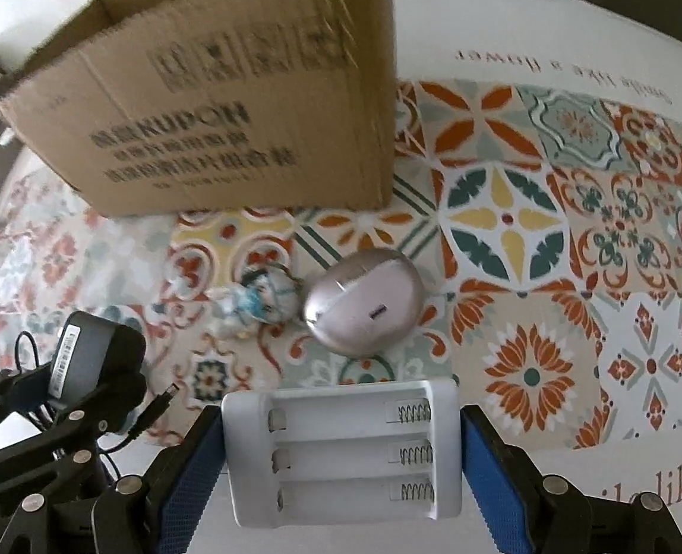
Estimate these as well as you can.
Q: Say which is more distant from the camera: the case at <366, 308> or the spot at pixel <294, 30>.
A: I think the case at <366, 308>.
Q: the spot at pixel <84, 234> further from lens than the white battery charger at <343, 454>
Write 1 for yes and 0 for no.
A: 1
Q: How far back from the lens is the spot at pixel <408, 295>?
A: 0.177 m.
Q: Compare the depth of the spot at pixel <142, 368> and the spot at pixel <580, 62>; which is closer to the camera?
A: The spot at pixel <142, 368> is in front.
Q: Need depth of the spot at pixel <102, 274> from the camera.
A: It's 0.245 m away.
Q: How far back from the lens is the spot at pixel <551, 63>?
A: Maybe 0.284 m.
